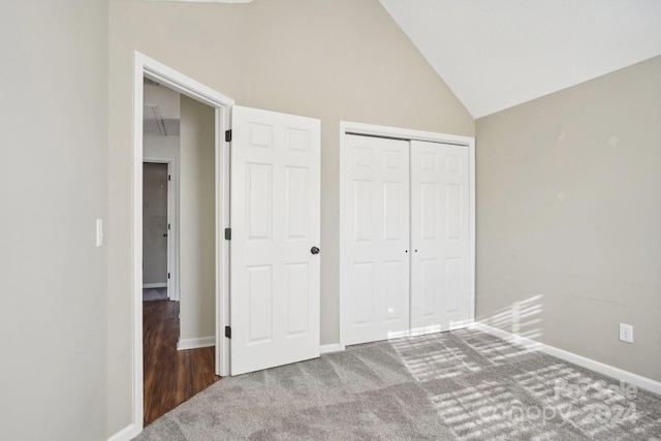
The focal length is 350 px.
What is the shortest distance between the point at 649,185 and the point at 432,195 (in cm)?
171

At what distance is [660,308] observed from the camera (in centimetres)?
240

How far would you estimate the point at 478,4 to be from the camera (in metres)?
2.85

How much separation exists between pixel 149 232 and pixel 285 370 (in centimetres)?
456

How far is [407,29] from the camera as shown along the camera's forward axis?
3494 millimetres

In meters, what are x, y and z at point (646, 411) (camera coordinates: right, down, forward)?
(1.98, 1.20, 2.17)

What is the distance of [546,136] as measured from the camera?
10.3 feet

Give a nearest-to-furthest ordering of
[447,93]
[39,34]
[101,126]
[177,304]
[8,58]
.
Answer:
[8,58] → [39,34] → [101,126] → [447,93] → [177,304]

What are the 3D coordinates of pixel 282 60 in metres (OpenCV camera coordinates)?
(-0.41, -1.36, 2.94)

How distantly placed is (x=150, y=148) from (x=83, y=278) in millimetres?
4417

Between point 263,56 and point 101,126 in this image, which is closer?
point 101,126

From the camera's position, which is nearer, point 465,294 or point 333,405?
point 333,405

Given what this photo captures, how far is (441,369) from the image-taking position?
2768mm

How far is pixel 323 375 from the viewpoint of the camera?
104 inches

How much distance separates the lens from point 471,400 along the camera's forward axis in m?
2.28

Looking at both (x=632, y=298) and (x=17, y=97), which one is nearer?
(x=17, y=97)

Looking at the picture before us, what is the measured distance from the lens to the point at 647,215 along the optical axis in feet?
8.11

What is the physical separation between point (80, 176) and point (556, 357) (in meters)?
3.68

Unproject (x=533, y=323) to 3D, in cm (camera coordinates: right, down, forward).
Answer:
(192, 98, 326)

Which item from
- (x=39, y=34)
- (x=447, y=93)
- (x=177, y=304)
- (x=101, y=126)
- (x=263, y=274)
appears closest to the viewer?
(x=39, y=34)

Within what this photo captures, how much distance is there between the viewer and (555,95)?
308cm

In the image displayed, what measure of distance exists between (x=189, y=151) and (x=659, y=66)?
12.5ft

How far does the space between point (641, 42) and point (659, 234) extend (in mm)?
1348
